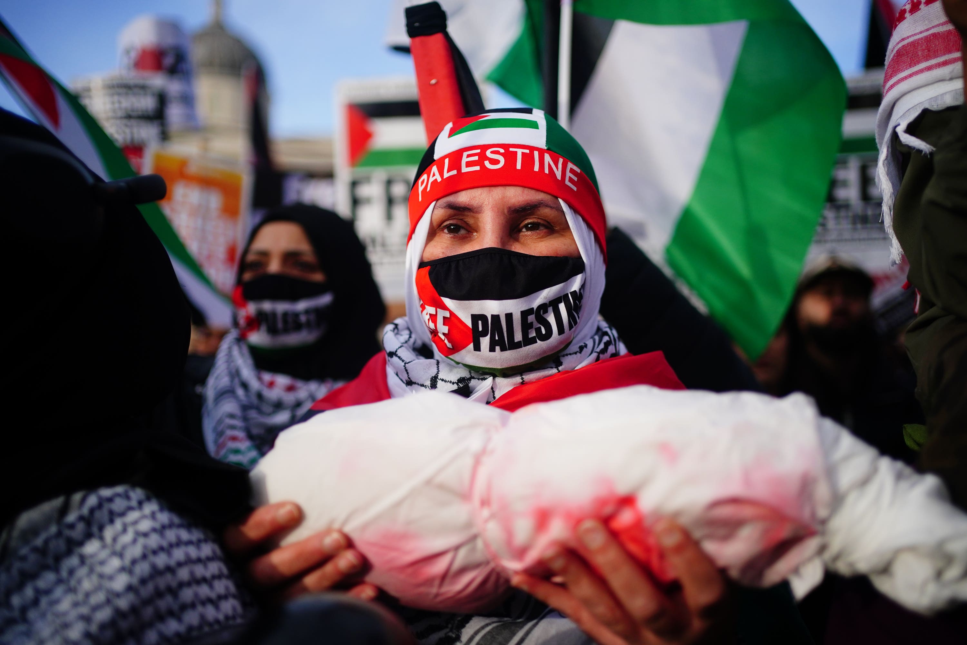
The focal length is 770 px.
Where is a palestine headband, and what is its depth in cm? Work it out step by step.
Location: (508, 163)
Opposite edges: (424, 156), (593, 171)
Size in pixels = sqrt((593 - 424)**2 + (171 - 156)**2) = 170 px
Physical size ~ 16.3 cm
Depth = focal length * physical size / size in pixels = 770 * 16.3 / 170 = 73.8 cm
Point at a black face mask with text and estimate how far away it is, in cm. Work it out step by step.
Location: (501, 307)
Opposite edges: (420, 309), (580, 305)
Size in pixels = sqrt((580 - 420)**2 + (309 - 305)**2) = 160 px
Physical size ~ 14.2 cm
Depth = focal length * physical size / size in pixels = 770 * 14.2 / 160 = 68.3 cm
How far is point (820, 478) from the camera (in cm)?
44.3
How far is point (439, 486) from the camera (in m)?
0.485
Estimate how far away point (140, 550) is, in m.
0.469
